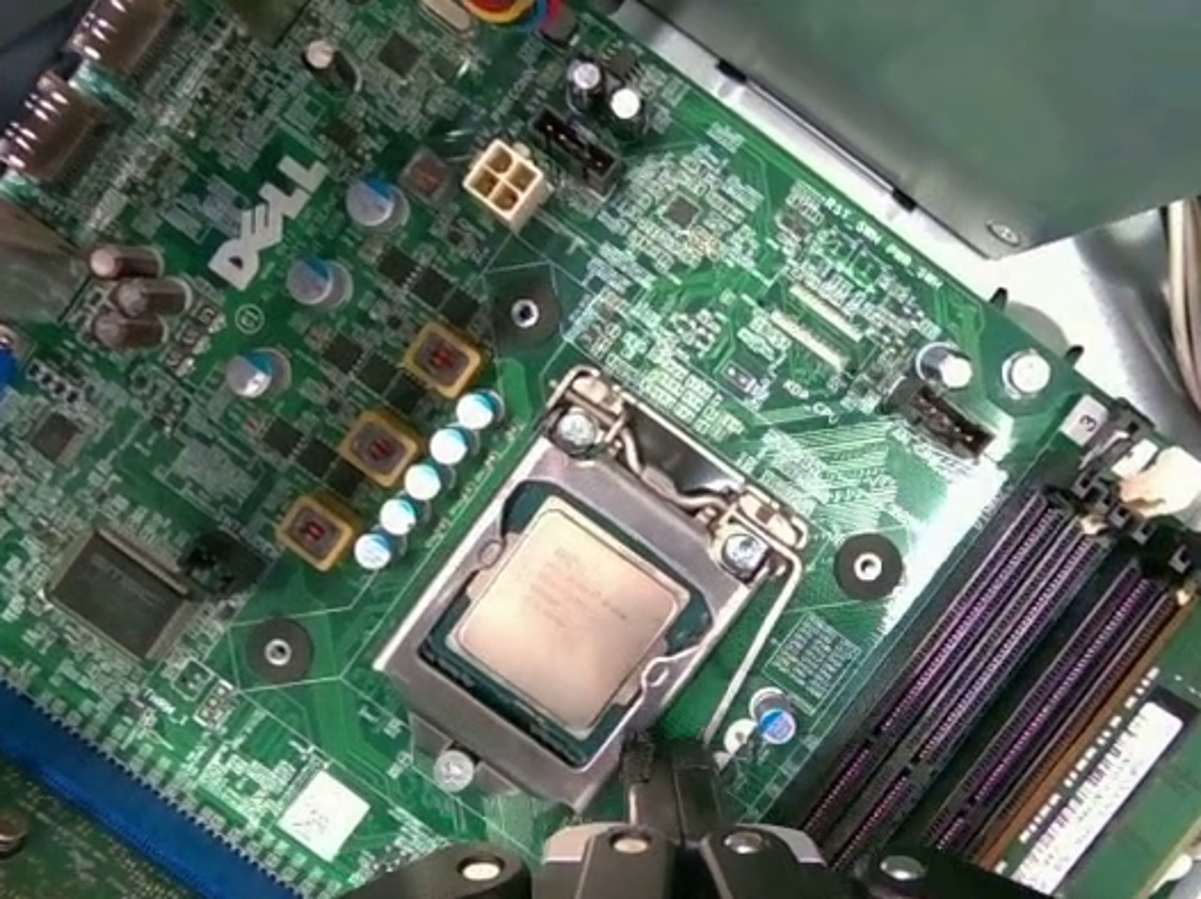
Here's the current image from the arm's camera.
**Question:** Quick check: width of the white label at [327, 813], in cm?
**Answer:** My estimate is 1.2 cm.

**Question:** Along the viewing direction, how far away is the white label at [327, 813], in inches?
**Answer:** Close to 6.5 in.

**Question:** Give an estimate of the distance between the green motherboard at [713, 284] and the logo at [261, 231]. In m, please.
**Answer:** About 0.081 m, straight-line.

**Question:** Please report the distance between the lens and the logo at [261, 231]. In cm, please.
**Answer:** 16.0 cm from the camera.

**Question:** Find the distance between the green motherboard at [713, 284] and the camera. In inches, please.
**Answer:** Maybe 6.3 in.

